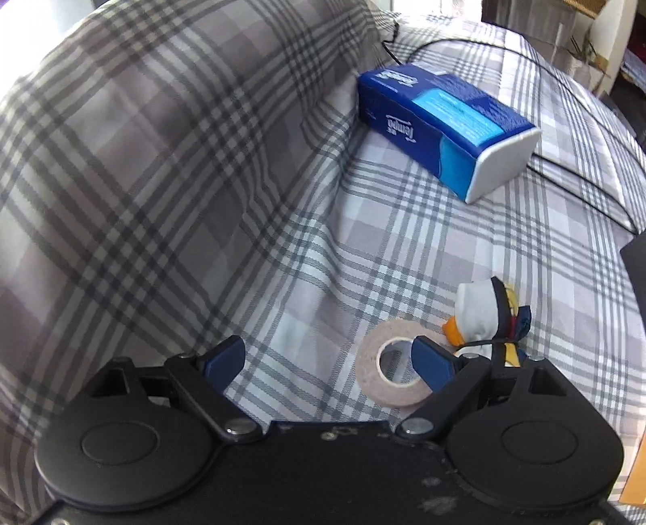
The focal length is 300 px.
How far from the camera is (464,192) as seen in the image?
0.22m

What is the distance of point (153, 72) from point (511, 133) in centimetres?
24.6

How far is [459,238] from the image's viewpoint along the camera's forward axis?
21.5cm

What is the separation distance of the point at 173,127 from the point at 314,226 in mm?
114

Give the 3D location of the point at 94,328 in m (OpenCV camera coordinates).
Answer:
(-0.109, 0.028, 0.104)

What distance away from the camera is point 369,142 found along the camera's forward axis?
0.28 metres

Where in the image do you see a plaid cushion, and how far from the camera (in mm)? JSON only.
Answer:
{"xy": [141, 162], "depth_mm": 114}

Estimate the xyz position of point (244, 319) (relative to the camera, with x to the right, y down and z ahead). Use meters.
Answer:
(-0.058, 0.035, 0.191)

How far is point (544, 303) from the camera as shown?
181 millimetres

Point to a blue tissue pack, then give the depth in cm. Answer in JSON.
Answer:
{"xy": [440, 117], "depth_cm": 20.3}

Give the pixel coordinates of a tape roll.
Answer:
(396, 374)

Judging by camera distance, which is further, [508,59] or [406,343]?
[508,59]

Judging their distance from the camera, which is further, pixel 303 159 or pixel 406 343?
pixel 303 159

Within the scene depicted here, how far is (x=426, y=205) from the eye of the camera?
0.23 metres

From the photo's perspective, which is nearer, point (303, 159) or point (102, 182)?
point (102, 182)

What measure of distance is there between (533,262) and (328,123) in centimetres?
20.3

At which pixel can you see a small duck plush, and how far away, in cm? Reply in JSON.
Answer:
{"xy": [489, 315], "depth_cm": 13.9}

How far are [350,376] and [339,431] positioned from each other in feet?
0.37

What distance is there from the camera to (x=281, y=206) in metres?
0.22

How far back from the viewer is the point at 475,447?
0.05 m

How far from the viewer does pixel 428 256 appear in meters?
0.21
